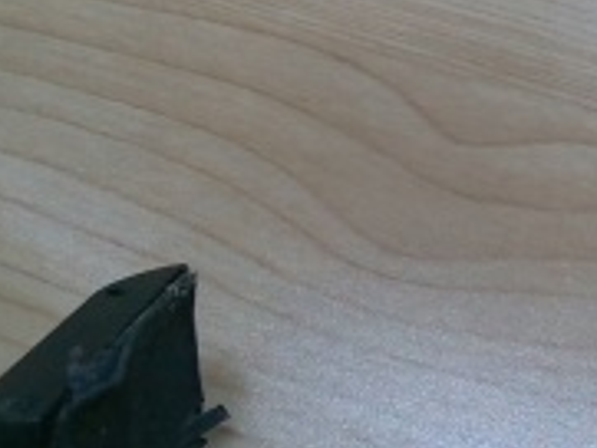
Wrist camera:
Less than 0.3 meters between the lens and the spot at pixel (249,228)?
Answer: yes
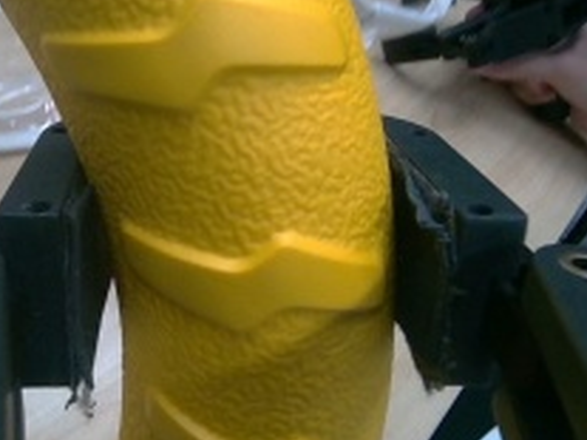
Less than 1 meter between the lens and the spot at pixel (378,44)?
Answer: yes
